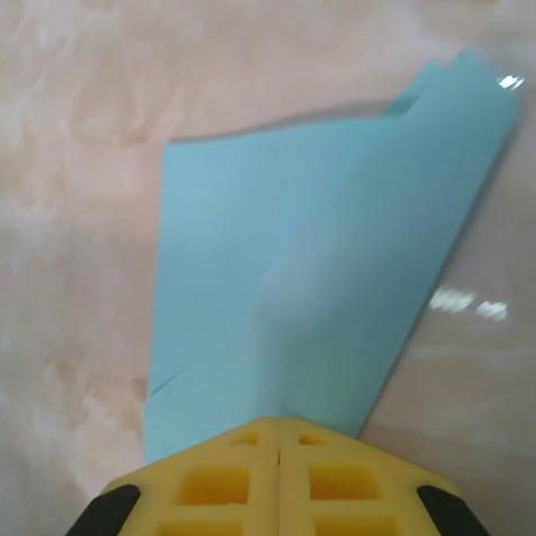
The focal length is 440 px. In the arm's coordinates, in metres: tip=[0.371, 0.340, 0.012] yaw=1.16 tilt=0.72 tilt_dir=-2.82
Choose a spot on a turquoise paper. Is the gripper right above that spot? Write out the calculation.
Turquoise paper: pixel (312, 268)
Spot straight below the gripper: (289, 435)
Gap right in the image ≈ 0.008 m
Gap up in the image ≈ 0.036 m
Image right, in the arm's axes = (cos(yaw), sin(yaw)) = (cos(1.16), sin(1.16)) = (0.399, 0.917)
Image up, in the arm's axes = (-sin(yaw), cos(yaw)) = (-0.917, 0.399)
Move = gap right × image right + gap up × image up = 0.008 × (0.399, 0.917) + 0.036 × (-0.917, 0.399) = (-0.030, 0.022) m
Goal = tip + move = (0.371, 0.340) + (-0.030, 0.022) = (0.341, 0.362) m
Distance to move = √((-0.030)² + 0.022²) = 0.037 m
Lined up (within 0.02 m)? 0.037 ≥ 0.02, so no
